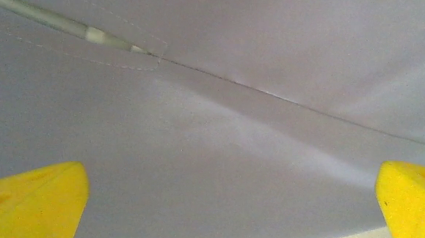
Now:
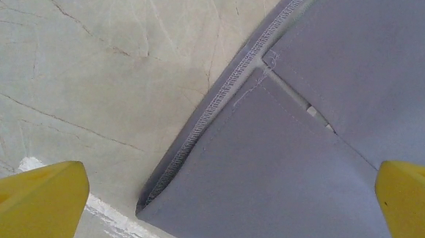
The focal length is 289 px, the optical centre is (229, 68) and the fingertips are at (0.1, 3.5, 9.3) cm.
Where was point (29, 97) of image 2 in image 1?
out of view
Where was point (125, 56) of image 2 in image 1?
out of view
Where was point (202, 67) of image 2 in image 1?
out of view
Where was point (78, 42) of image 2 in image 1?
out of view
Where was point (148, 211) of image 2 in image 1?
out of view
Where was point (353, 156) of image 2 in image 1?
[193, 77]
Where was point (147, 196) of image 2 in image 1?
out of view
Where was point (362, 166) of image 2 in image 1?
[213, 85]
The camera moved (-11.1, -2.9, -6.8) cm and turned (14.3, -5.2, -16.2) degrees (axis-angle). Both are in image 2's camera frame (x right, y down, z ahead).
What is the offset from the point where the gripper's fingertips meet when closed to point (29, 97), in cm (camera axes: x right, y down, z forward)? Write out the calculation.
Match in image 1: out of view, so can't triangulate
Depth ≈ 15.2 cm
Right of the camera = (x - centre x) × depth / focal length = (29 - 229) × 15.2 / 289 = -10.5 cm
Down from the camera = (y - centre y) × depth / focal length = (97 - 68) × 15.2 / 289 = 1.5 cm
Offset = (right, down, depth) - fingertips = (-10.5, 1.5, 15.2) - (0.1, 3.5, 9.3) = (-10.6, -2.0, 5.9) cm
Between the fingers? no
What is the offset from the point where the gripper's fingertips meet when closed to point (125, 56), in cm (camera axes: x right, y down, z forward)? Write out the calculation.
Match in image 1: out of view, so can't triangulate
Depth ≈ 16.6 cm
Right of the camera = (x - centre x) × depth / focal length = (125 - 229) × 16.6 / 289 = -6.0 cm
Down from the camera = (y - centre y) × depth / focal length = (56 - 68) × 16.6 / 289 = -0.7 cm
Offset = (right, down, depth) - fingertips = (-6.0, -0.7, 16.6) - (0.1, 3.5, 9.3) = (-6.1, -4.2, 7.3) cm
Between the fingers? no
